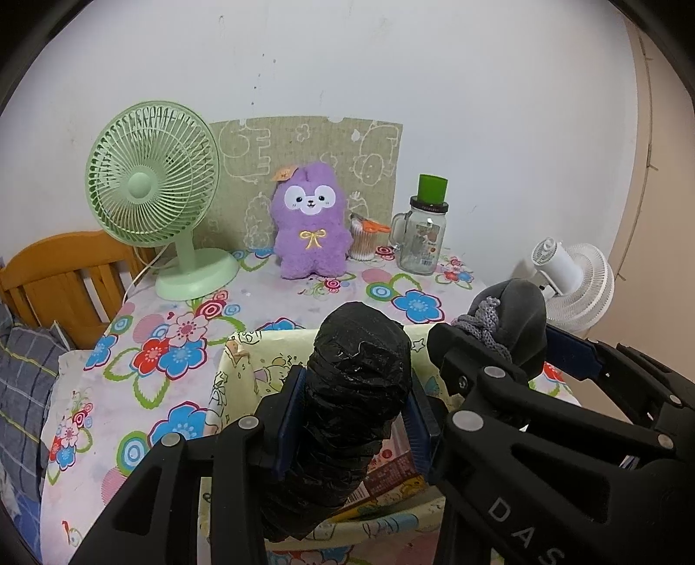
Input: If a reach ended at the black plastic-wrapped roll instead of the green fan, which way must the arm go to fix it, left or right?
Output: left
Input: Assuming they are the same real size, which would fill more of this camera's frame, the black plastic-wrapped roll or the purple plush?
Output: the black plastic-wrapped roll
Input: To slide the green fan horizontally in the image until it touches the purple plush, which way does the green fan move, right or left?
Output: right
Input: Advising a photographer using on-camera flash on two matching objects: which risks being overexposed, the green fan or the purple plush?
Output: the green fan
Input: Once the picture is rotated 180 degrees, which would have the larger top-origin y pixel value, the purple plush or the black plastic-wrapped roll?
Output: the purple plush
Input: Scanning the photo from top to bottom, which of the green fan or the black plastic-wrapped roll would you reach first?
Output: the green fan
